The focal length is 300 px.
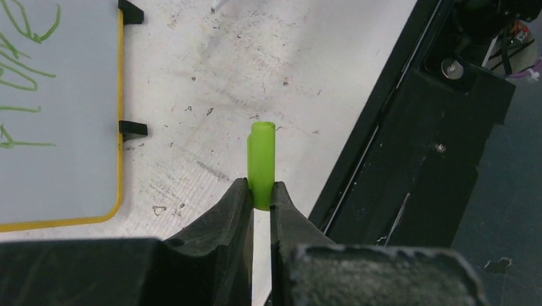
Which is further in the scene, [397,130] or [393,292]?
[397,130]

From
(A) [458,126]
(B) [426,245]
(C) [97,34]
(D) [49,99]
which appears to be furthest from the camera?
(A) [458,126]

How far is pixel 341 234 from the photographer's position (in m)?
0.337

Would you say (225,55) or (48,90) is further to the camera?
(225,55)

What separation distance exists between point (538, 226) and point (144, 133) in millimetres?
474

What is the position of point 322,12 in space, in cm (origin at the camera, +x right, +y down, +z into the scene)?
(6.6, -18.2, 38.7)

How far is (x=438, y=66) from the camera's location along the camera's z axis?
1.260ft

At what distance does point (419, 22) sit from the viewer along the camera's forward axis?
400 mm

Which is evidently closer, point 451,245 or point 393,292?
point 393,292

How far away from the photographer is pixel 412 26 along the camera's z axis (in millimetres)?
398

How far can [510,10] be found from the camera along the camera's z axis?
32.2cm

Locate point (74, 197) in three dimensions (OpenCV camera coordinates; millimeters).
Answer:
(-168, 38, 256)

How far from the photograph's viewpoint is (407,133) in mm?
367

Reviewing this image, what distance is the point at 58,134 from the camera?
9.84 inches

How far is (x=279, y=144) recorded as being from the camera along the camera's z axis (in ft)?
1.145

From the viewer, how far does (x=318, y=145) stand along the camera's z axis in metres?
0.354

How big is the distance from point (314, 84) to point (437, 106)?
159mm

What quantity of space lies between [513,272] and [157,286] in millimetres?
448

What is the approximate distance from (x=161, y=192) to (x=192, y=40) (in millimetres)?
183

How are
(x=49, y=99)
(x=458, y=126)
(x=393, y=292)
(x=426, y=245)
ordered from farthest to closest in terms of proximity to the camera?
(x=458, y=126) > (x=426, y=245) > (x=49, y=99) > (x=393, y=292)

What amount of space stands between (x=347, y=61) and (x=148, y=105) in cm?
24.6

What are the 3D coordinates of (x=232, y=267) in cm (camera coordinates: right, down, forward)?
(-0.9, 2.6, 6.7)

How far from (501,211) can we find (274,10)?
372 mm
